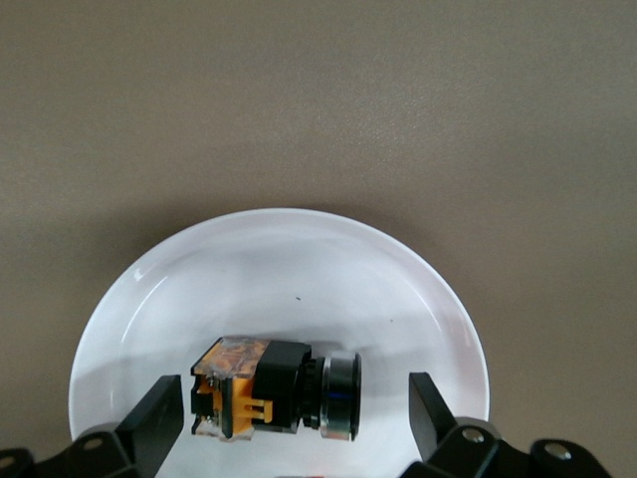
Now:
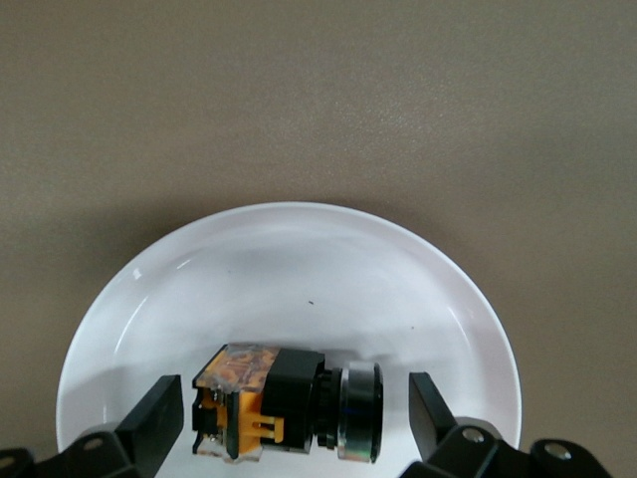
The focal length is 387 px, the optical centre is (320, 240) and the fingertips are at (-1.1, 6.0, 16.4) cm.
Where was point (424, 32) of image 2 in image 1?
[396, 55]
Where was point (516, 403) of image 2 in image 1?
[484, 388]
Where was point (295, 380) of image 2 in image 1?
[282, 368]
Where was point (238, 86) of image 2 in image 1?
[229, 102]
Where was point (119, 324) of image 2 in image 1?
[124, 320]
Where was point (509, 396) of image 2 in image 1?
[478, 382]
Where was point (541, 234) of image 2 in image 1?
[509, 234]
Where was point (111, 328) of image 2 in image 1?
[117, 323]
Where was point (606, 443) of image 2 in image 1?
[572, 425]
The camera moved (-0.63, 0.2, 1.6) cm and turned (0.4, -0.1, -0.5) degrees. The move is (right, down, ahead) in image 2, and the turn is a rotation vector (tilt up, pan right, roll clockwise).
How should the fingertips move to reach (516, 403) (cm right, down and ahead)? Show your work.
In image 1: (484, 388)
Lens distortion: small
With the camera's turn undone = (484, 388) rotated by (-0.4, 0.1, 0.5) degrees = (484, 393)
Disparity in x = 484 - 516 = -32 px
Pixels from centre = 484 - 320 = 164 px
Depth = (focal length * move right - pixels from centre * move ahead) / disparity = (387 * (-0.63) - 164 * 1.6) / (-32) = (-243.81 - 262.4) / (-32) = -506.21 / (-32) = 15.8 cm
Right of the camera ≈ 8.1 cm
Down from the camera ≈ 6.8 cm
From the fingertips = (right, down, depth) - fingertips = (8.1, 6.8, 15.8) - (-1.1, 6.0, 16.4) = (9.2, 0.8, -0.6) cm
Between the fingers? no
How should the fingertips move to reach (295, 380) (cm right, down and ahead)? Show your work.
In image 1: (282, 368)
Lens distortion: small
With the camera's turn undone = (282, 368) rotated by (-0.4, 0.1, 0.5) degrees = (281, 371)
Disparity in x = 281 - 295 = -14 px
Pixels from centre = 281 - 320 = -39 px
Depth = (focal length * move right - pixels from centre * move ahead) / disparity = (387 * (-0.63) - (-39) * 1.6) / (-14) = (-243.81 - (-62.4)) / (-14) = -181.41 / (-14) = 13.0 cm
Right of the camera = (x - centre x) * depth / focal length = (295 - 320) * 13.0 / 387 = -0.8 cm
Down from the camera = (y - centre y) * depth / focal length = (380 - 240) * 13.0 / 387 = 4.7 cm
From the fingertips = (right, down, depth) - fingertips = (-0.8, 4.7, 13.0) - (-1.1, 6.0, 16.4) = (0.3, -1.3, -3.4) cm
Between the fingers? maybe
